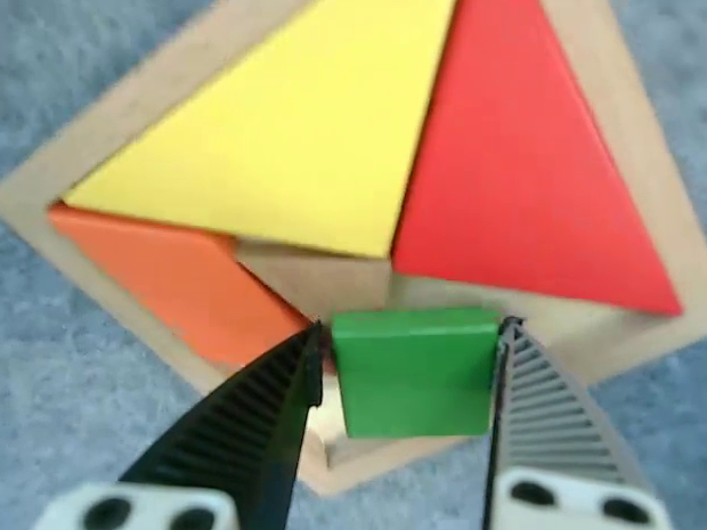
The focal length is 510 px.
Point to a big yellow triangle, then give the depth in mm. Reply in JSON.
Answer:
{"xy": [298, 137], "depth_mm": 99}

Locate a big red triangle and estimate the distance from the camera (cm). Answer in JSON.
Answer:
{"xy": [525, 181], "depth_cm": 10.3}

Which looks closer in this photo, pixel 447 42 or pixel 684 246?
pixel 447 42

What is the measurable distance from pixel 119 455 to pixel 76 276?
2.87 inches

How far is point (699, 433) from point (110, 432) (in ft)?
0.58

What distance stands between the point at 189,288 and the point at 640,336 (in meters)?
0.11

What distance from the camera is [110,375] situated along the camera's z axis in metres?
0.14

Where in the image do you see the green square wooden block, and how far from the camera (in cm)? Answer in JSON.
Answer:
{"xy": [414, 376], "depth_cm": 11.9}

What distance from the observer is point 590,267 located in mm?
112

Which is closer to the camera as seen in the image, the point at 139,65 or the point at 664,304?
the point at 139,65

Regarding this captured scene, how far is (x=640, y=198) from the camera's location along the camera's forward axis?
105mm

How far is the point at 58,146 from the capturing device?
0.333ft

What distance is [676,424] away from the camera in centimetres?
15.0

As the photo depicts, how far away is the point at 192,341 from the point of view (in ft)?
0.41

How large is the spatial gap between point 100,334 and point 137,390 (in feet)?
0.07

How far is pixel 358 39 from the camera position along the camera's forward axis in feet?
0.30

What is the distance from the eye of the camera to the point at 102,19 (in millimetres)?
98

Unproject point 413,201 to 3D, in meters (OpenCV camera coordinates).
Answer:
(0.012, -0.013, 0.105)

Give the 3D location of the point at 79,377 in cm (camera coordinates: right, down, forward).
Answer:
(-7.7, 3.2, 14.5)

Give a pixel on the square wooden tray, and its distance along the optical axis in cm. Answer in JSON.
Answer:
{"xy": [626, 114], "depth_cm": 9.7}
